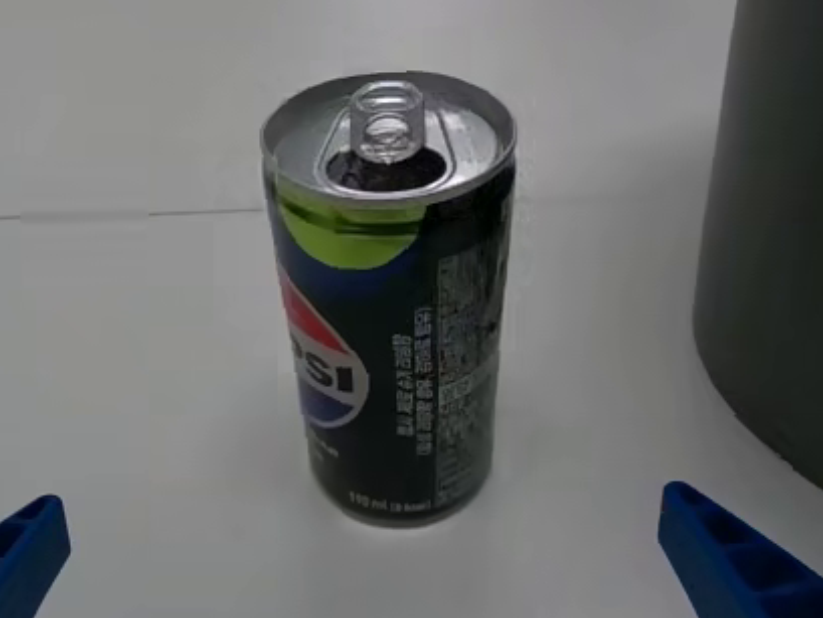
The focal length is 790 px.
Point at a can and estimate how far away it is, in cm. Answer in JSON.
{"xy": [393, 234], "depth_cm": 14.9}
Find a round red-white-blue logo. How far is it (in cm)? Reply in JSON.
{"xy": [333, 381], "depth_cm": 17.9}
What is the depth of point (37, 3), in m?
0.492
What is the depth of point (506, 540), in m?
0.202
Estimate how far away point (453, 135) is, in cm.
15.9
